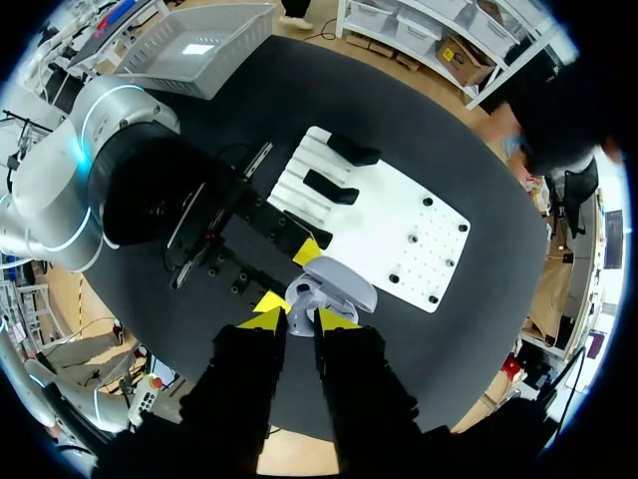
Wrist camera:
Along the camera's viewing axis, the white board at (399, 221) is 0.270 m out.
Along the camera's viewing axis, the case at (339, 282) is 0.113 m out.
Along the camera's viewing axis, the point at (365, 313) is 0.273 m out.
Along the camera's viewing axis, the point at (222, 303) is 0.274 m out.
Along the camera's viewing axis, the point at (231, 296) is 0.274 m out.
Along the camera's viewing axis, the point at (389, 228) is 0.270 m out.
